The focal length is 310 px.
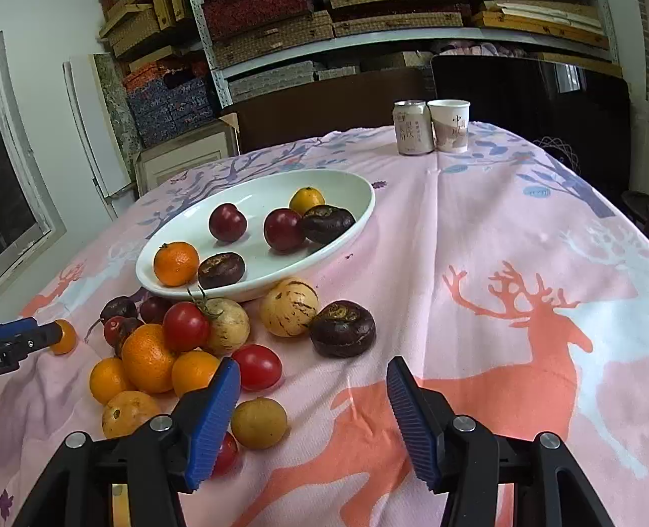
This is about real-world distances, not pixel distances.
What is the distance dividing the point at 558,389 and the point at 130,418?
0.779ft

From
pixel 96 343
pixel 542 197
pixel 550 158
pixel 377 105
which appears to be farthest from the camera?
pixel 377 105

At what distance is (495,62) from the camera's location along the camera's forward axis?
854mm

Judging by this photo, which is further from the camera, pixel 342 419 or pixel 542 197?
pixel 542 197

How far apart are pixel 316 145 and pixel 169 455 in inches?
25.70

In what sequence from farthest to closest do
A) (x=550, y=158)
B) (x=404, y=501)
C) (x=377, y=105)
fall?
1. (x=377, y=105)
2. (x=550, y=158)
3. (x=404, y=501)

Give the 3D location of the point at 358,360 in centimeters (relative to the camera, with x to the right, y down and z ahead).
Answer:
(2.0, 5.7, 17.6)

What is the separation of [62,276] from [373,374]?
0.545 meters

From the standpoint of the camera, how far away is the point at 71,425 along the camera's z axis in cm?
15.9

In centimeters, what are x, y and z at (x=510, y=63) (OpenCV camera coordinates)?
(70.8, -77.2, 83.7)

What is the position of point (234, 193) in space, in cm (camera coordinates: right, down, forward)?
(-12.3, -9.7, 40.7)

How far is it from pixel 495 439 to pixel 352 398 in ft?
0.332

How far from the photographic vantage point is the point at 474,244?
23.8 cm

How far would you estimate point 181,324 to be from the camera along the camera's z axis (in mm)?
167

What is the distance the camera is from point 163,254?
25.7 cm

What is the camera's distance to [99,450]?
56 millimetres

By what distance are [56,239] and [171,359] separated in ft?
4.680

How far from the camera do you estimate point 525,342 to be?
5.95 inches

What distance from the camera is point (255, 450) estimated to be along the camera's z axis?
5.41 inches

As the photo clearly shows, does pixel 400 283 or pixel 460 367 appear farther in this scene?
pixel 400 283

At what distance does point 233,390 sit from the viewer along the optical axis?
0.104 metres

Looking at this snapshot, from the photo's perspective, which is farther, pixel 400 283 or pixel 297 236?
pixel 297 236

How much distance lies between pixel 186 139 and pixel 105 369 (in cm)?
140.6
